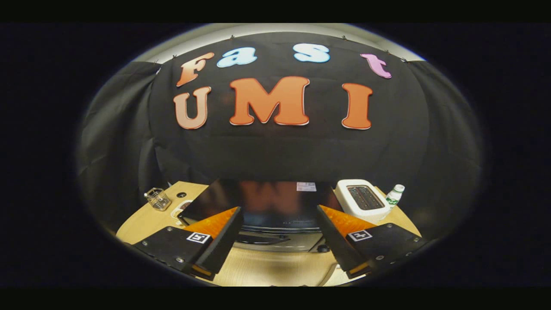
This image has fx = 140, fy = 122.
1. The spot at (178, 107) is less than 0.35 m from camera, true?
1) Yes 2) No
2
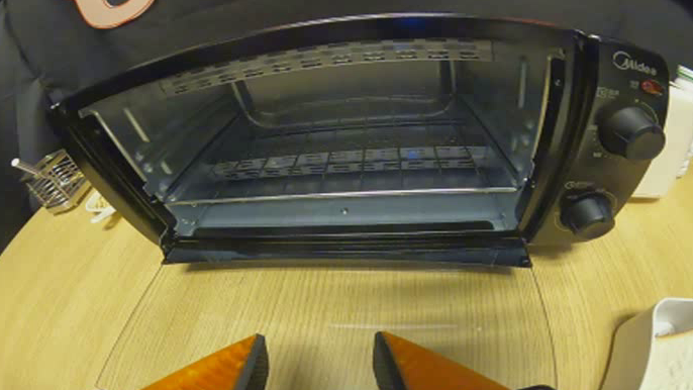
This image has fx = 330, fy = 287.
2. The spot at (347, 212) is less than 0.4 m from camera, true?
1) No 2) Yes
2
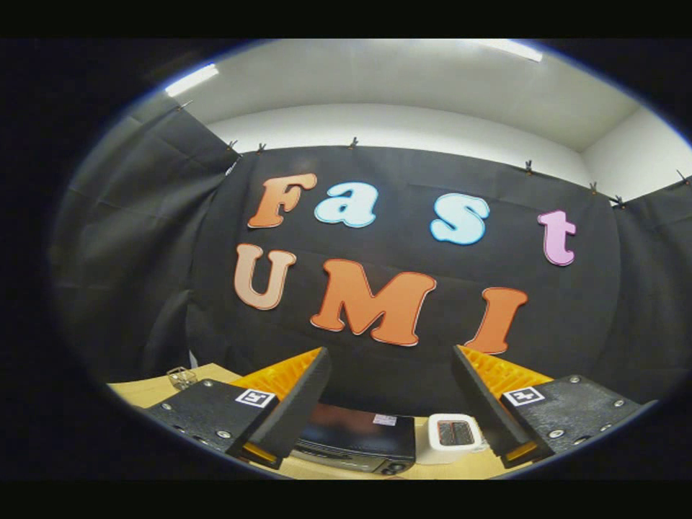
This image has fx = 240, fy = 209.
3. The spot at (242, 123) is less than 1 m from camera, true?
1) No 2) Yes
1
